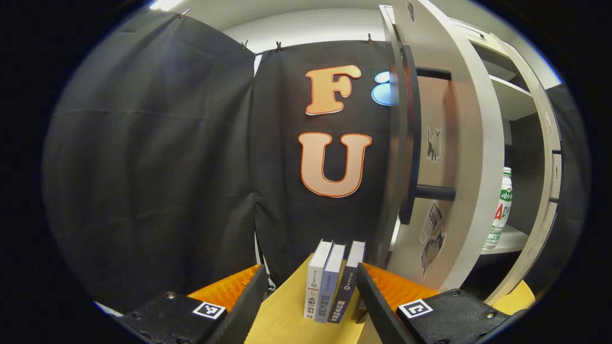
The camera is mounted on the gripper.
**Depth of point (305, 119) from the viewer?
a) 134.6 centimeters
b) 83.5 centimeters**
b)

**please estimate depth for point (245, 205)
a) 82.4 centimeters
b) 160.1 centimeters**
a)

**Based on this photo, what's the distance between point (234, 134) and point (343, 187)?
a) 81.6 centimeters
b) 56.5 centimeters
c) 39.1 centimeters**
b)

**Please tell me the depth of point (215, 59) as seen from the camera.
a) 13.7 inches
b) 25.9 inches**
b)

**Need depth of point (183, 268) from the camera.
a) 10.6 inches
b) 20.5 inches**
b)

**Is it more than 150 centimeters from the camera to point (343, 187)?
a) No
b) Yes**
a)

